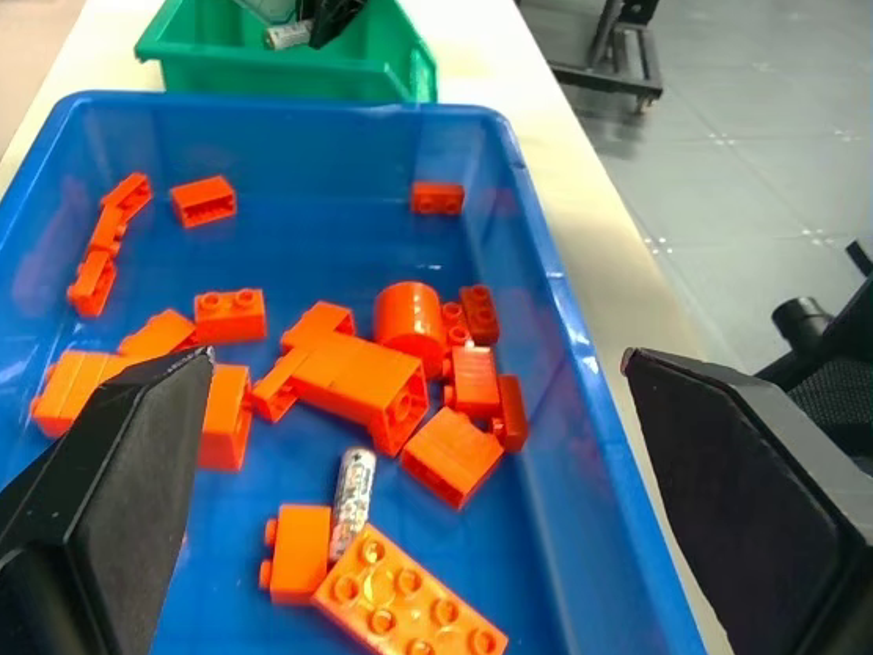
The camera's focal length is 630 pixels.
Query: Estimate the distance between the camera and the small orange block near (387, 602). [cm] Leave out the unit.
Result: 19.0
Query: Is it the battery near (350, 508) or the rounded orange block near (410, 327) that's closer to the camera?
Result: battery
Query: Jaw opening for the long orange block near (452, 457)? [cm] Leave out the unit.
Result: 3.0
